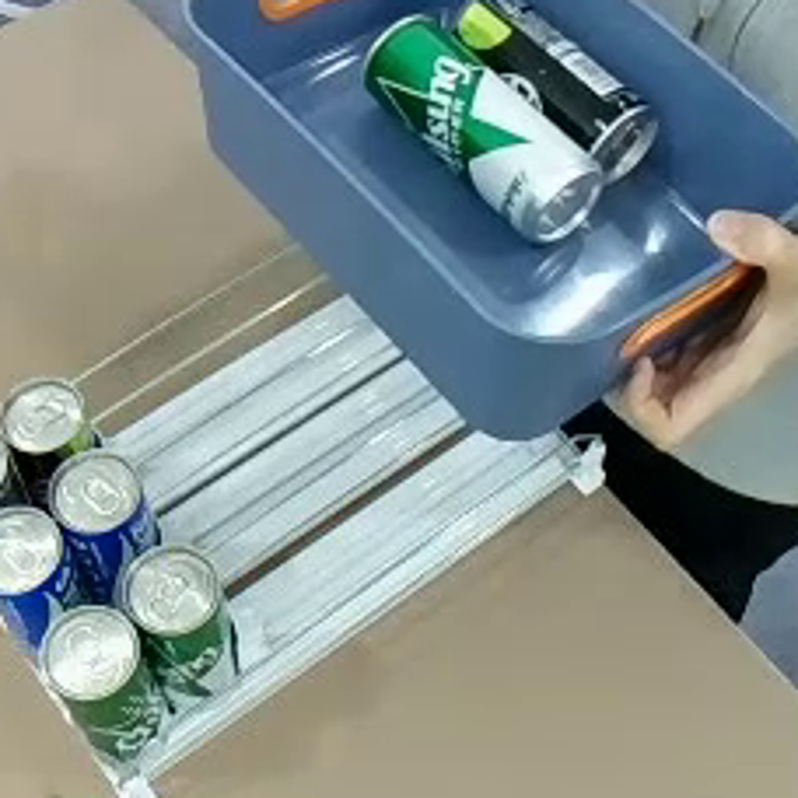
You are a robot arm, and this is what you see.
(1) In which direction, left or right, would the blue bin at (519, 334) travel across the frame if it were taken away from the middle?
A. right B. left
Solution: A
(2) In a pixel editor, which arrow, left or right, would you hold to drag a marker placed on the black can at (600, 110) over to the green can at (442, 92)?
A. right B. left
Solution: B
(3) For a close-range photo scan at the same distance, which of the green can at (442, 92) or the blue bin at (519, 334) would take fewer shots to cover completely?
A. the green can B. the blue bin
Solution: A
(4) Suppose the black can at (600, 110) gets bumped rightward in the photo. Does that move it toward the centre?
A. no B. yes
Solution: A
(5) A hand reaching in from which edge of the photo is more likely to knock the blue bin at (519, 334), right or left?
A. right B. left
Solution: A
